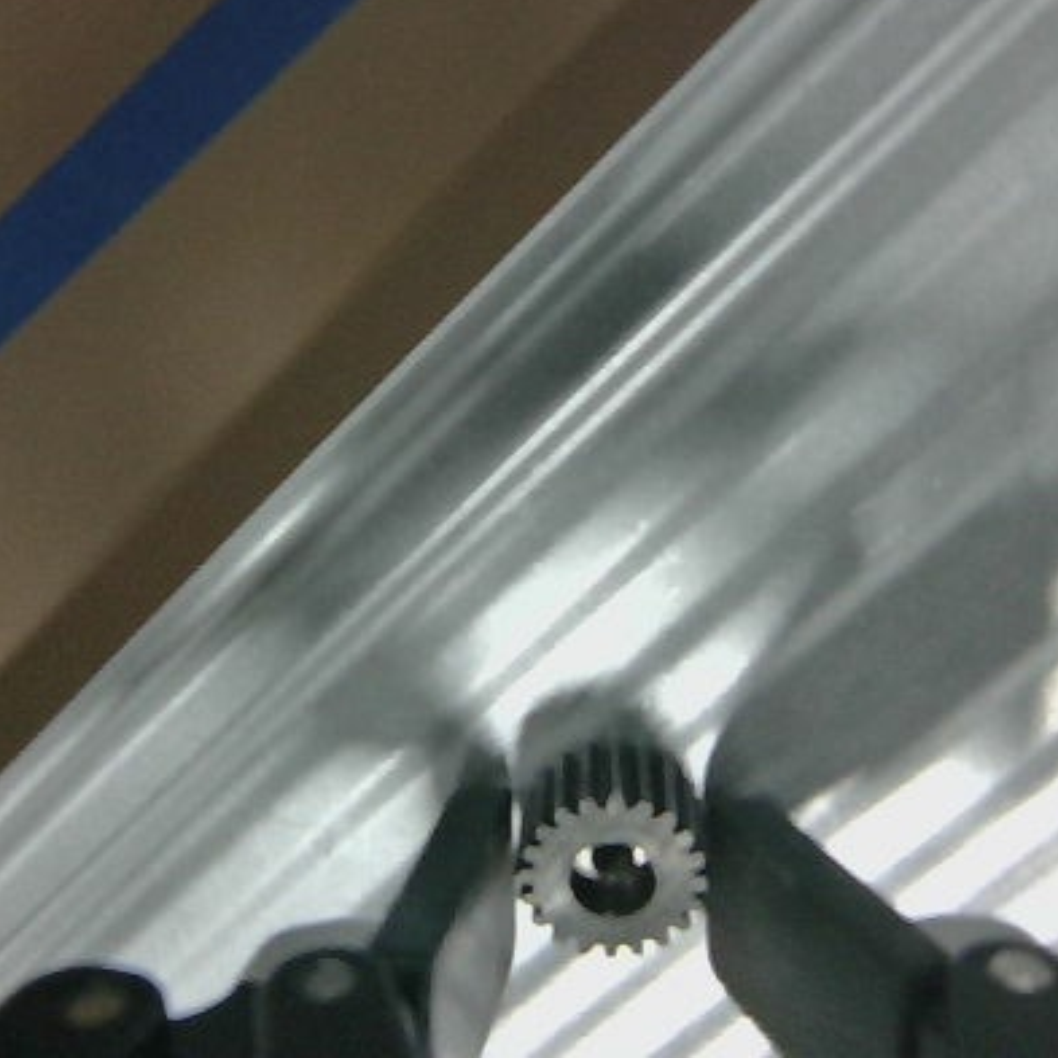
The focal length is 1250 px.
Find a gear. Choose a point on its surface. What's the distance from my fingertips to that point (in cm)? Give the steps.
Where the fingertips would meet: pixel (609, 862), depth ≈ 16.0 cm
Gear: pixel (609, 862), depth ≈ 14.5 cm
Ahead = object depth - fingertip depth = 14.5 - 16.0 = -1.5 cm
Right of the fingertips ≈ -0.1 cm
Down from the fingertips ≈ -0.6 cm
Distance = sqrt(ahead^2 + right^2 + down^2) = sqrt((-1.5)^2 + (-0.1)^2 + (-0.6)^2) = 1.6 cm
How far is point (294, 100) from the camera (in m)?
0.135
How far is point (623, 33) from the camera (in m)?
0.131
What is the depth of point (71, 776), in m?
0.151
